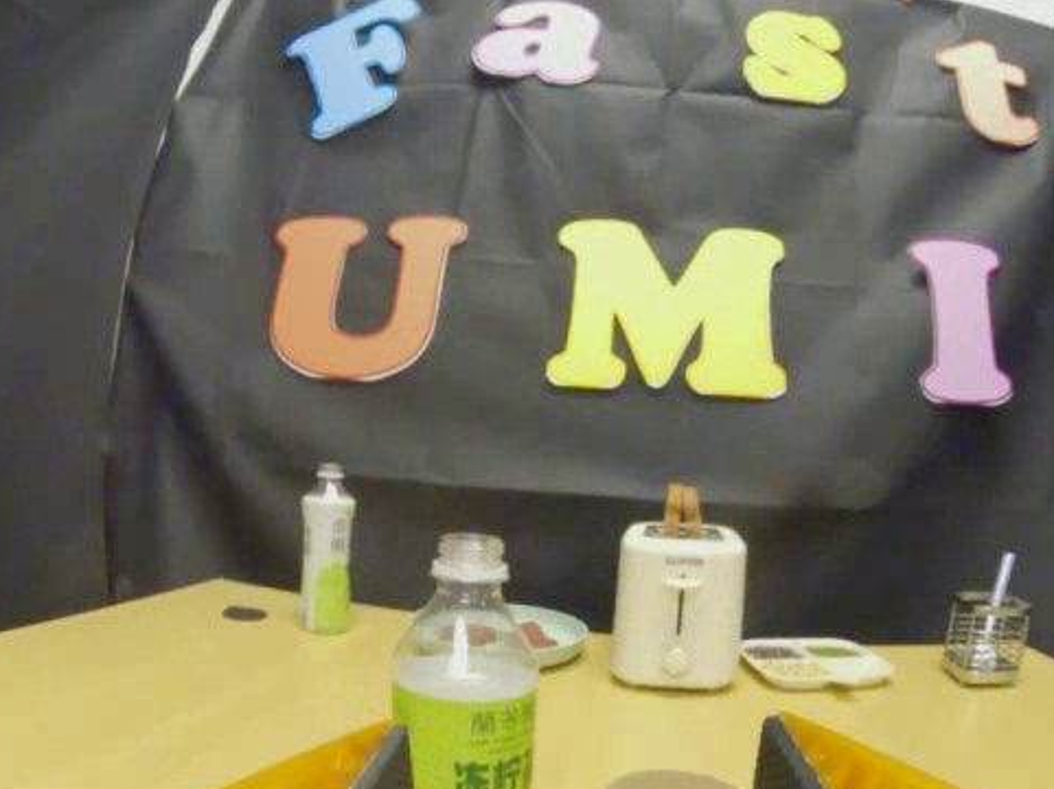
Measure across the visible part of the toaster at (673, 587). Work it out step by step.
True span ≈ 12.3 cm
Opposite edges: (616, 582), (743, 593)
Span in the image = sqrt((743 - 616)^2 + (593 - 582)^2) = 127 px
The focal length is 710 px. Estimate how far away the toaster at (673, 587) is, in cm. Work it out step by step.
Depth = focal length * true span / span in the image = 710 * 12.3 / 127 = 68.8 cm
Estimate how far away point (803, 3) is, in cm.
106.8
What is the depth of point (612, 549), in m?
0.969
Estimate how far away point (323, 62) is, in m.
1.064
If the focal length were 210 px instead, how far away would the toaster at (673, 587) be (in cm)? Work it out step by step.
Depth = focal length * true span / span in the image = 210 * 12.3 / 127 = 20.3 cm
